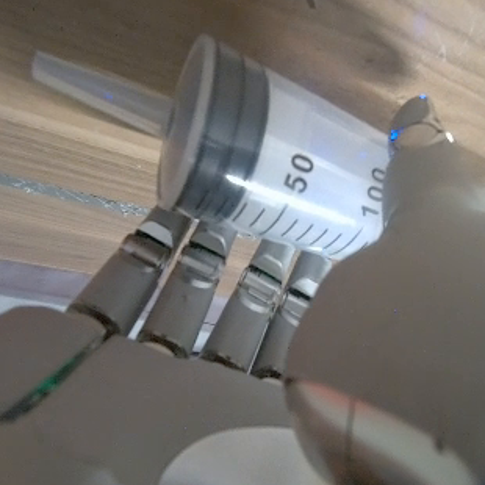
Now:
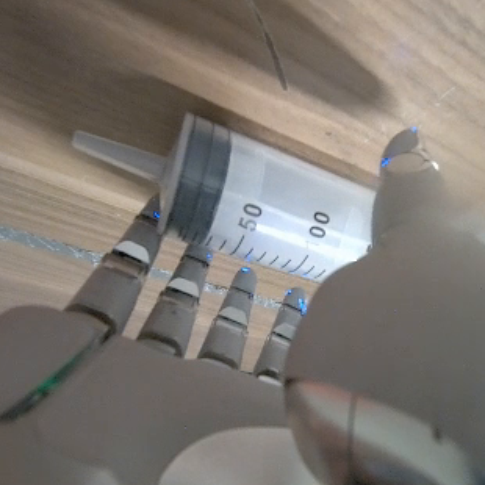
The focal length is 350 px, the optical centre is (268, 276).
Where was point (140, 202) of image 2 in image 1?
[157, 152]
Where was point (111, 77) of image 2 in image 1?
[102, 10]
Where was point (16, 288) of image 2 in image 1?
[57, 236]
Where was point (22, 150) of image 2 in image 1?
[28, 104]
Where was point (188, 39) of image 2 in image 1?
out of view
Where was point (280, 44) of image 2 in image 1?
out of view
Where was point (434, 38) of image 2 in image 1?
out of view
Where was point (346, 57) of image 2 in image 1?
out of view
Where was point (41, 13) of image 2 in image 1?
out of view
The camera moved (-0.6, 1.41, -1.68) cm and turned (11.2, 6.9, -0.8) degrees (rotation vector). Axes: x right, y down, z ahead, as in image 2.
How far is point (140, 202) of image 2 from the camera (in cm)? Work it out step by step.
Match in image 1: (157, 152)
Lens distortion: small, but non-square pixels can throw off triangulation
Depth by eye ≈ 20.3 cm
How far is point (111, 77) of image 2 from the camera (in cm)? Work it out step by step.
Match in image 1: (102, 10)
Lens distortion: small, but non-square pixels can throw off triangulation
Depth by eye ≈ 13.7 cm
